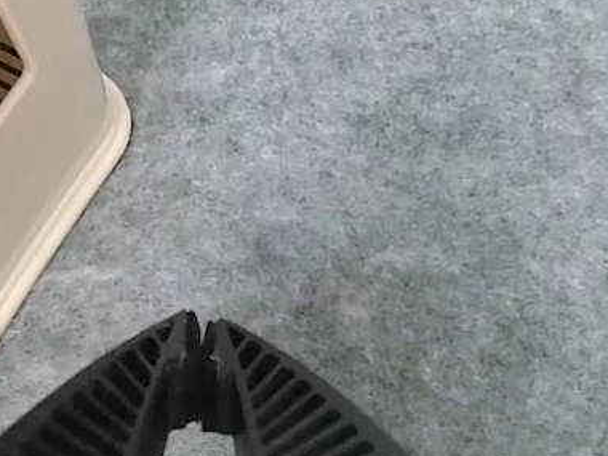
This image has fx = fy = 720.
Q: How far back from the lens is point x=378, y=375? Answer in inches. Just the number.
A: 6.9
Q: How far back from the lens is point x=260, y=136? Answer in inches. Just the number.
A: 7.6
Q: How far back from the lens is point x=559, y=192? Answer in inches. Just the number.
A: 7.6
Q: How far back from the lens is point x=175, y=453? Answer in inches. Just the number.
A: 6.5
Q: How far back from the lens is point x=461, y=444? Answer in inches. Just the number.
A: 6.7
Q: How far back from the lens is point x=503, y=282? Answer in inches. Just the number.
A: 7.3
